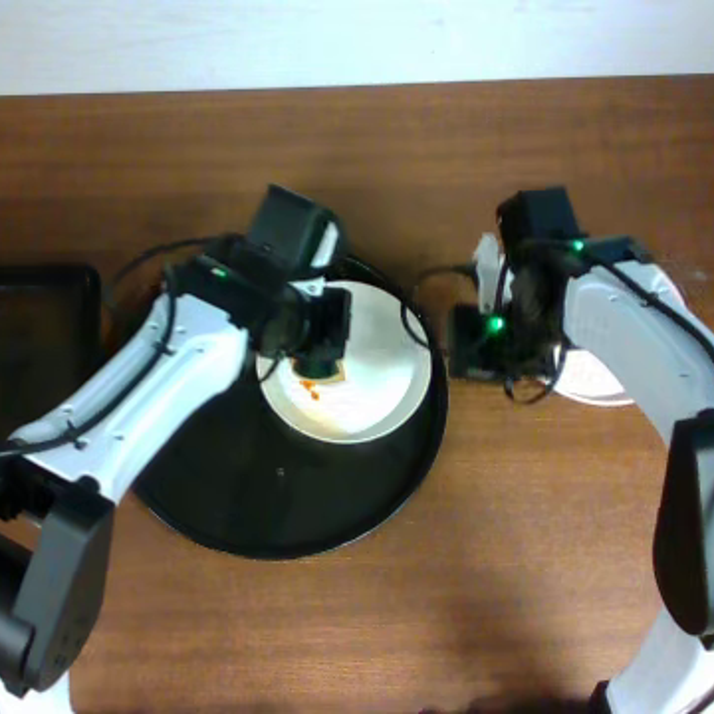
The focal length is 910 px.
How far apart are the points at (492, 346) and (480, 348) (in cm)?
1.8
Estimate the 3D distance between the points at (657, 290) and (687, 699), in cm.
26.8
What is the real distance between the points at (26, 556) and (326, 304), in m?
0.37
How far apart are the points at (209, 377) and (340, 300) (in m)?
0.22
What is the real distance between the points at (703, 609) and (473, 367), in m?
0.35
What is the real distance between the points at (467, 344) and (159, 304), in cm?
32.9
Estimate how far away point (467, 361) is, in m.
0.81
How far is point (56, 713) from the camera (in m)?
0.63
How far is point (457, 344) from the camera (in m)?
0.81
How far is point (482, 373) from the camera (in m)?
0.82
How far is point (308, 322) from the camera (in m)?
0.76
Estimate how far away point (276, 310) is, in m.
0.63
